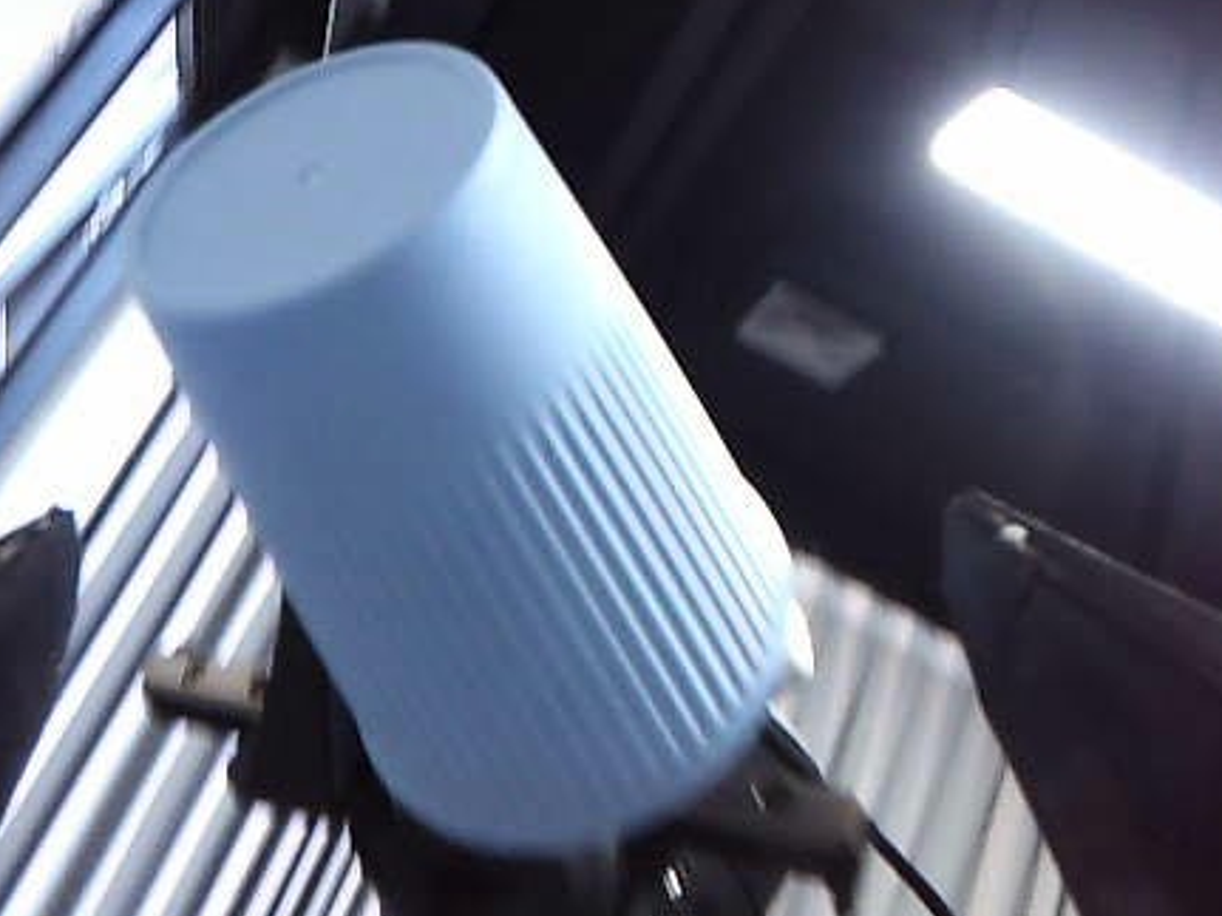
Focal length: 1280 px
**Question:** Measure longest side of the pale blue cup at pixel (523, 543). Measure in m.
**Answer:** Around 0.141 m, longest side.

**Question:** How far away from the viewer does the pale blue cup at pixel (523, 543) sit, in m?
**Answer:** Depth: 0.195 m.

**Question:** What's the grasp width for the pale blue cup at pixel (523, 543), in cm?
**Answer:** About 7.2 cm across.

